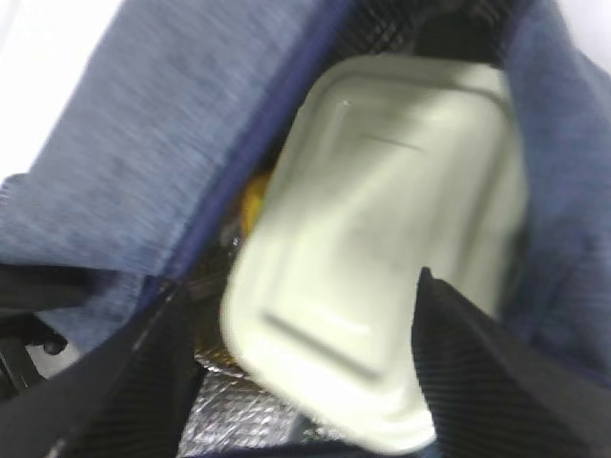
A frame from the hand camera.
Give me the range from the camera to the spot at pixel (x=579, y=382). 7.5 cm.
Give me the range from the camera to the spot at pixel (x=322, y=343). 18.6 cm.
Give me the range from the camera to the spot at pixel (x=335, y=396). 18.1 cm.
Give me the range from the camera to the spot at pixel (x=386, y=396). 17.1 cm.
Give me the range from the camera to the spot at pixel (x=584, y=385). 7.3 cm.
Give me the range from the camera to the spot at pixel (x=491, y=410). 7.7 cm.
